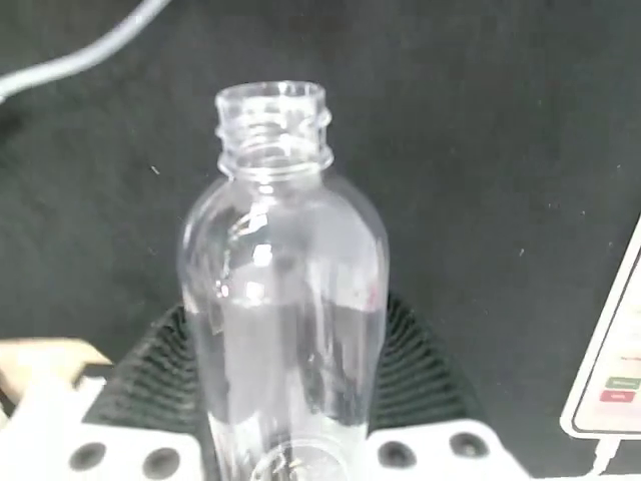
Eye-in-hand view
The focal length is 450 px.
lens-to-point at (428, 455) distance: 3.0 inches
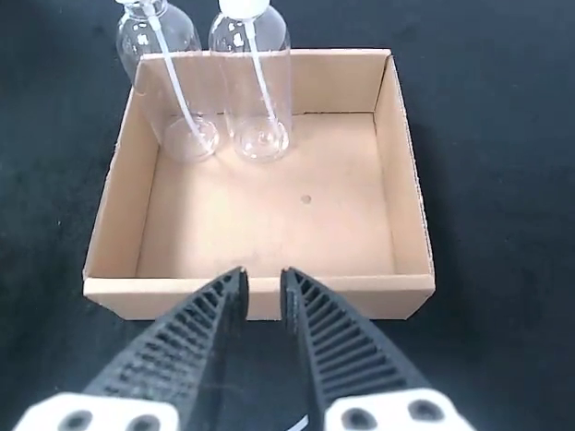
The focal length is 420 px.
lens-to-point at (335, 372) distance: 3.5 inches
